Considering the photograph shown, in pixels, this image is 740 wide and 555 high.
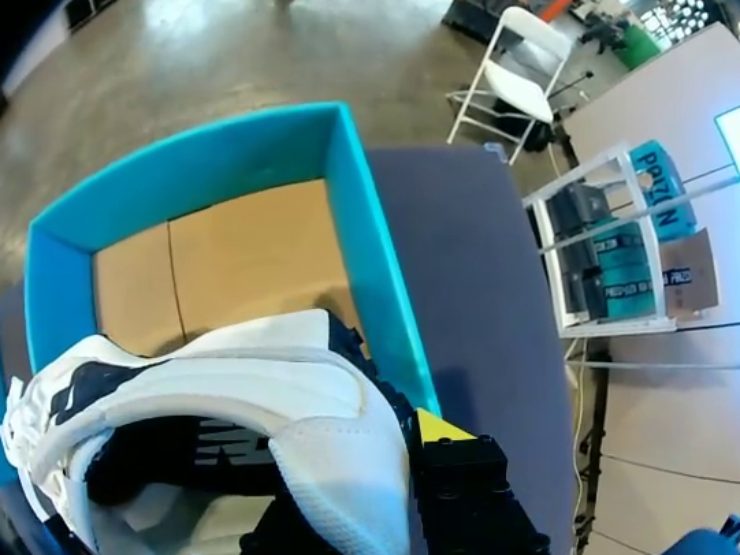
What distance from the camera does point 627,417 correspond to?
3.380ft

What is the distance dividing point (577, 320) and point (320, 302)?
4.741 ft

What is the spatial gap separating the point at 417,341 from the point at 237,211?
0.26 m

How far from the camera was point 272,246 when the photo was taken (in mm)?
323

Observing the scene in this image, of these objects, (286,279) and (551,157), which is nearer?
(286,279)

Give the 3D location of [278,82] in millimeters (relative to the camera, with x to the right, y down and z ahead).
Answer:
(-530, -1090, 1279)

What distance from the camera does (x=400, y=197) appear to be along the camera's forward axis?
0.38 m

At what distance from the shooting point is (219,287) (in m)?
0.30

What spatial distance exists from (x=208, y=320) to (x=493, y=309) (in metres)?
0.37

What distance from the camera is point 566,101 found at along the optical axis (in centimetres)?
197.4

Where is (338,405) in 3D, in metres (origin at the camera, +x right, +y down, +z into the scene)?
(-0.010, 0.036, 0.077)

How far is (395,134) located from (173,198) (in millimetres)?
1315

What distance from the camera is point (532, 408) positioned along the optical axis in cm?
36.6

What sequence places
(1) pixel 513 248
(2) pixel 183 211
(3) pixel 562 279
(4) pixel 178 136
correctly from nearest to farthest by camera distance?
(4) pixel 178 136 < (2) pixel 183 211 < (1) pixel 513 248 < (3) pixel 562 279

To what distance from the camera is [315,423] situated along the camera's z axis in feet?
0.23

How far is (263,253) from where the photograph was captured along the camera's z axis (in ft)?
1.05

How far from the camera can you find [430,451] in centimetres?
7.9

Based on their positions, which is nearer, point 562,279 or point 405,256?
point 405,256

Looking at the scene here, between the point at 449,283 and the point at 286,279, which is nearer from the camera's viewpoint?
the point at 286,279

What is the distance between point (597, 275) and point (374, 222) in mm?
1335

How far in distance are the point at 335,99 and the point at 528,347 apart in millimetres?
1489

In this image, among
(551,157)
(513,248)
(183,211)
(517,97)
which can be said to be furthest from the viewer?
(551,157)

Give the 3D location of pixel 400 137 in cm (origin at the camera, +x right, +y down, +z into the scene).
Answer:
(13.9, -72.5, 135.5)
